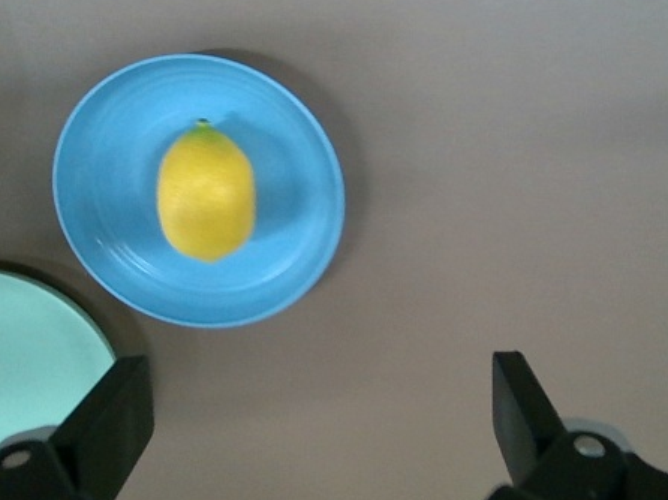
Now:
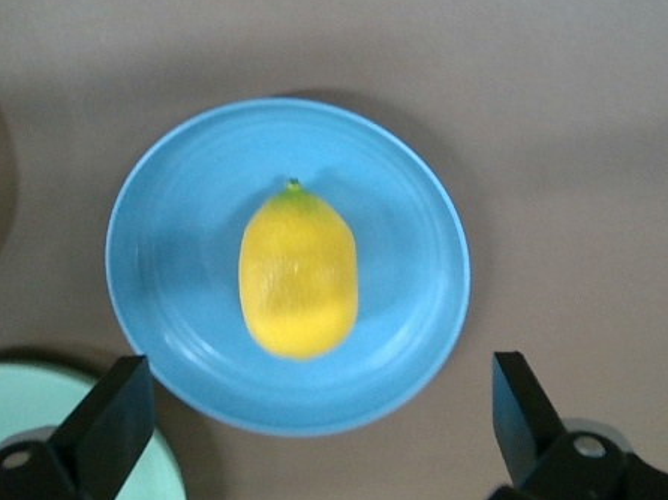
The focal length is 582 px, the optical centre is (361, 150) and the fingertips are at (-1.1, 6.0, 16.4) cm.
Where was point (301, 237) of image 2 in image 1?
[204, 161]
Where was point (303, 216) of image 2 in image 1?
[207, 146]
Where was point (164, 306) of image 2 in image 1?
[102, 223]
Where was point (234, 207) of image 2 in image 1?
[160, 143]
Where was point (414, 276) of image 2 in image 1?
[302, 202]
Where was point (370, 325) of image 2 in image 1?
[268, 240]
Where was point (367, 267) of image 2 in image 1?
[265, 192]
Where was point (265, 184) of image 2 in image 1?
[184, 124]
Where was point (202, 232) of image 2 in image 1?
[135, 164]
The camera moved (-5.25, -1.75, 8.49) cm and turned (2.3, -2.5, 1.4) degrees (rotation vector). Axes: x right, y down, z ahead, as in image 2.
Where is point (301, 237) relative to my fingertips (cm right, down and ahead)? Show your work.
In image 1: (204, 161)
Lens distortion: small
With the camera's turn undone = (204, 161) rotated by (-2.3, 2.5, -1.4) degrees = (231, 188)
Shift in x = 231 - 301 = -70 px
Pixels from centre = 231 - 361 = -130 px
Depth = (focal length · move right - pixels from centre · move ahead) / shift = (582 · (-5.25) - (-130) · 8.49) / (-70) = (-3055.5 - (-1103.7)) / (-70) = -1951.8 / (-70) = 27.9 cm
Right of the camera = (x - centre x) · depth / focal length = (301 - 361) · 27.9 / 582 = -2.9 cm
Down from the camera = (y - centre y) · depth / focal length = (237 - 150) · 27.9 / 582 = 4.2 cm
From the fingertips = (right, down, depth) - fingertips = (-2.9, 4.2, 27.9) - (-1.1, 6.0, 16.4) = (-1.8, -1.8, 11.5) cm
Between the fingers? no
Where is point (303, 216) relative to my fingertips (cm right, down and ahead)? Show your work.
In image 1: (207, 146)
Lens distortion: small
With the camera's turn undone = (207, 146) rotated by (-2.3, 2.5, -1.4) degrees = (234, 173)
Shift in x = 234 - 303 = -69 px
Pixels from centre = 234 - 361 = -127 px
Depth = (focal length · move right - pixels from centre · move ahead) / shift = (582 · (-5.25) - (-127) · 8.49) / (-69) = (-3055.5 - (-1078.23)) / (-69) = -1977.27 / (-69) = 28.7 cm
Right of the camera = (x - centre x) · depth / focal length = (303 - 361) · 28.7 / 582 = -2.9 cm
Down from the camera = (y - centre y) · depth / focal length = (216 - 150) · 28.7 / 582 = 3.3 cm
From the fingertips = (right, down, depth) - fingertips = (-2.9, 3.3, 28.7) - (-1.1, 6.0, 16.4) = (-1.8, -2.7, 12.3) cm
Between the fingers? no
